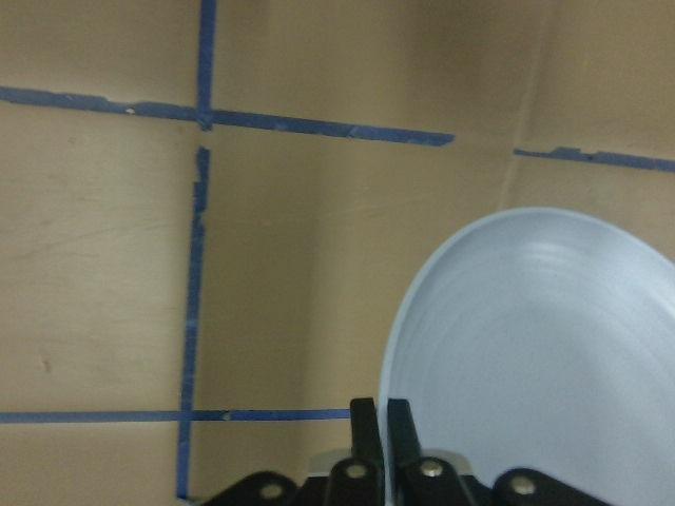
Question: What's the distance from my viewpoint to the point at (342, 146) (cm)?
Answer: about 35.8 centimetres

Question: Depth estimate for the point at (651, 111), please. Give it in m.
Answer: about 0.399 metres

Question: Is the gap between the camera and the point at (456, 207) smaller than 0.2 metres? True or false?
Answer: false

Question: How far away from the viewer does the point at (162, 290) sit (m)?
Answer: about 0.364 metres

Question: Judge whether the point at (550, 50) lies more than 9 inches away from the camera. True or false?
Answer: true

